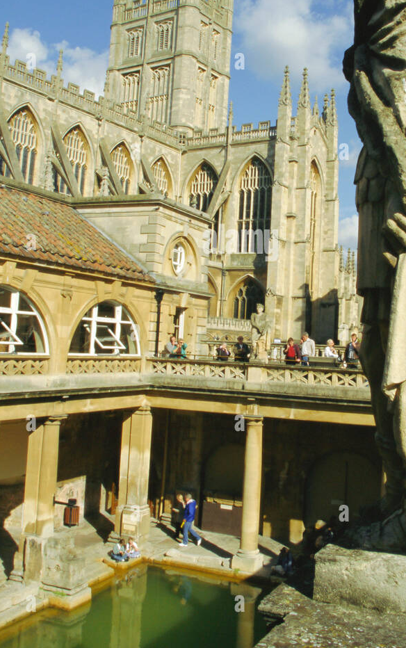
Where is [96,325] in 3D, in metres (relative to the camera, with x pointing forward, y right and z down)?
(18.25, -2.91, 0.01)

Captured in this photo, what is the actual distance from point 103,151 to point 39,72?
252 inches

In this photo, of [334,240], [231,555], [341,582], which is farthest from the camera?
[334,240]

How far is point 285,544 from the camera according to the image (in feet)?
67.4

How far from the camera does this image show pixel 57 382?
16.1 meters

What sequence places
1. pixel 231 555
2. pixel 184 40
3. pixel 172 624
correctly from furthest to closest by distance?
1. pixel 184 40
2. pixel 231 555
3. pixel 172 624

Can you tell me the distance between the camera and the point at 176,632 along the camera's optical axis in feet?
49.1

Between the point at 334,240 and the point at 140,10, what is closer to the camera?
the point at 334,240

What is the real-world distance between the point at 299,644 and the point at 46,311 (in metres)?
14.0

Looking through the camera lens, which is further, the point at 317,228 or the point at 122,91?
the point at 122,91

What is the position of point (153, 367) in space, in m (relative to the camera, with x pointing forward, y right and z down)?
(19.70, -1.47, 1.27)

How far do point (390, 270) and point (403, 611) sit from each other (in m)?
1.51

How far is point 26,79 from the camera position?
126 ft

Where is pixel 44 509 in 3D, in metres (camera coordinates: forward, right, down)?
(16.14, -3.76, 4.38)

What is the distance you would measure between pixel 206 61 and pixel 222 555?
5462cm

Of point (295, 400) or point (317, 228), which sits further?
point (317, 228)

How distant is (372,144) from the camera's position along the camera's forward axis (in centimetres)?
309

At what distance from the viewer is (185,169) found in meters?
53.1

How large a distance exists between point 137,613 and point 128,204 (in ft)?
37.9

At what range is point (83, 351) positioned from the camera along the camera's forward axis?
2219 centimetres

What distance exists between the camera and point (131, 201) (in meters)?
20.5

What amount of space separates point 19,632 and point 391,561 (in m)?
13.6

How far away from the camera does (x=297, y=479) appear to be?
820 inches
